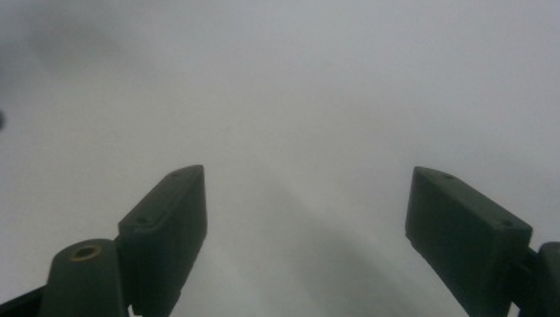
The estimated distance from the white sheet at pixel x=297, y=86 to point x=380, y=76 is 50 millimeters.
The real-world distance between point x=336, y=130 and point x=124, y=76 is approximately 150 millimeters.
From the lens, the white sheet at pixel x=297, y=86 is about 189 millimeters away.
